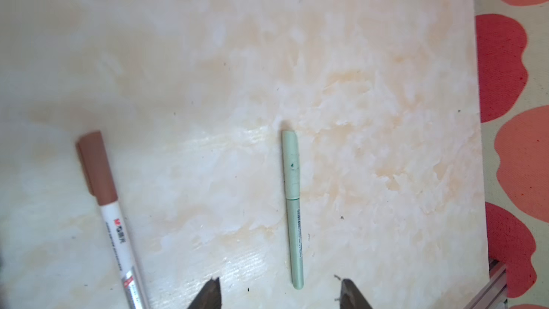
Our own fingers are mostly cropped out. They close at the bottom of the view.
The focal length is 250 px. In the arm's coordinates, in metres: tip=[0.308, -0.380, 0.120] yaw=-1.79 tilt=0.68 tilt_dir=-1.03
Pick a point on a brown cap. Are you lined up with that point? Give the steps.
Brown cap: pixel (97, 168)
Going straight down, the gripper lands at: (200, 216)
Gap right in the picture ~ -0.063 m
Gap up in the picture ~ 0.038 m
Picture right, in the arm's axes = (cos(yaw), sin(yaw)) = (cos(-1.79), sin(-1.79)) = (-0.217, -0.976)
Picture up, in the arm's axes = (-sin(yaw), cos(yaw)) = (0.976, -0.217)
Move = gap right * picture right + gap up * picture up = -0.063 * (-0.217, -0.976) + 0.038 * (0.976, -0.217) = (0.051, 0.053) m
Goal = tip + move = (0.308, -0.380) + (0.051, 0.053) = (0.359, -0.327) m
Length of the move = sqrt(0.051**2 + 0.053**2) = 0.074 m
Lined up (within 0.02 m)? 0.074 >= 0.02, so no
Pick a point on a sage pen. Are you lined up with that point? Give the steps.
Sage pen: pixel (293, 211)
Going straight down, the gripper lands at: (200, 216)
Gap right in the picture ~ 0.083 m
Gap up in the picture ~ -0.006 m
Picture right, in the arm's axes = (cos(yaw), sin(yaw)) = (cos(-1.79), sin(-1.79)) = (-0.217, -0.976)
Picture up, in the arm's axes = (-sin(yaw), cos(yaw)) = (0.976, -0.217)
Move = gap right * picture right + gap up * picture up = 0.083 * (-0.217, -0.976) + (-0.006) * (0.976, -0.217) = (-0.024, -0.080) m
Goal = tip + move = (0.308, -0.380) + (-0.024, -0.080) = (0.284, -0.460) m
Length of the move = sqrt((-0.024)**2 + (-0.080)**2) = 0.084 m
Lined up (within 0.02 m)? 0.084 >= 0.02, so no
